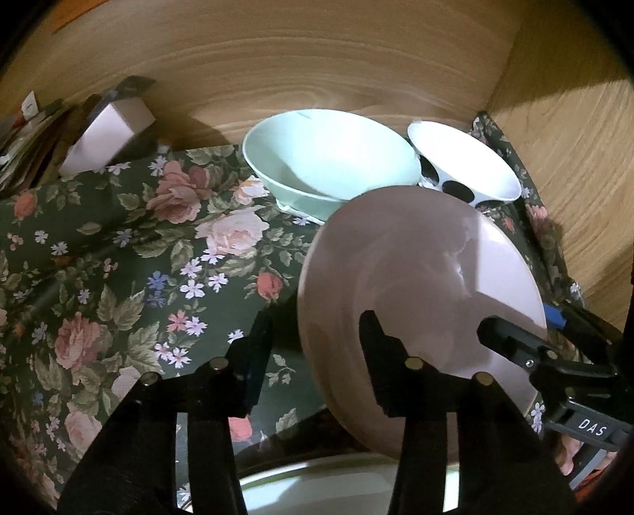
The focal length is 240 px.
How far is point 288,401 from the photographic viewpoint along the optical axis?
117 millimetres

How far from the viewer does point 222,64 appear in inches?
5.86

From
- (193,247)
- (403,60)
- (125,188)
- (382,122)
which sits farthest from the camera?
(382,122)

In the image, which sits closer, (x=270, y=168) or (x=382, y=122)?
(x=270, y=168)

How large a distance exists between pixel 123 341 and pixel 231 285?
9.0cm

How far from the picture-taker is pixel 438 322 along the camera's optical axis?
0.476 ft

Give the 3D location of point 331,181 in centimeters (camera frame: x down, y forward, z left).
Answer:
(-7.1, 22.5, -1.4)

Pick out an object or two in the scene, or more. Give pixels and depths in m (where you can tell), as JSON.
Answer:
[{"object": "wooden wall", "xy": [317, 67], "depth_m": 0.180}, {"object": "pink plate", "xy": [420, 285], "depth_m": 0.154}, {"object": "floral cloth", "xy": [119, 258], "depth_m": 0.146}, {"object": "pale plate", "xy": [317, 479]}, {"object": "spotted bowl", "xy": [464, 166], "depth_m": 0.253}, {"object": "green bowl", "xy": [329, 159], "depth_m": 0.233}]

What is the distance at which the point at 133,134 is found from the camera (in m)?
0.11

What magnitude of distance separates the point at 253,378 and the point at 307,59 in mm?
243

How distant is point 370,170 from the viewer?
0.729ft

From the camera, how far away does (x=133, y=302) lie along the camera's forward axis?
0.432 ft

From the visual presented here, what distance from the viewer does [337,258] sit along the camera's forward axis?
12.0 centimetres

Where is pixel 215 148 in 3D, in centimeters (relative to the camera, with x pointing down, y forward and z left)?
(-8.6, 17.0, 8.2)

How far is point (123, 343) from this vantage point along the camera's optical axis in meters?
0.12

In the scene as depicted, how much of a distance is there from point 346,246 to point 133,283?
0.492ft

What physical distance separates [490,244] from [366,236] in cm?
9.4
